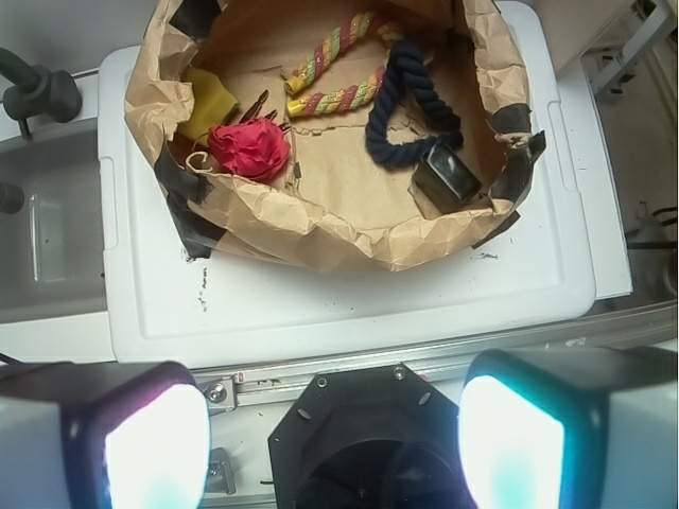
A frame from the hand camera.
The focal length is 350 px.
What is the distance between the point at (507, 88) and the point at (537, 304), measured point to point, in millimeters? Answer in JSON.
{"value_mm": 178}

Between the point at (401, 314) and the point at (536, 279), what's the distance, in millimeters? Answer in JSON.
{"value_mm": 118}

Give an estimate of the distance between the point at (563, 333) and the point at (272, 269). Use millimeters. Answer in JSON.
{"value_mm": 251}

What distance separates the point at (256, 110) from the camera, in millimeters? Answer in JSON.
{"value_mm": 300}

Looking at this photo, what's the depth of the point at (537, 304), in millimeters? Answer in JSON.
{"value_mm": 285}

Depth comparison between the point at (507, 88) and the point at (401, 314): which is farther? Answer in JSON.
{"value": "point at (401, 314)"}

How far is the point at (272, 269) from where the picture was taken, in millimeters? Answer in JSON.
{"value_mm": 292}

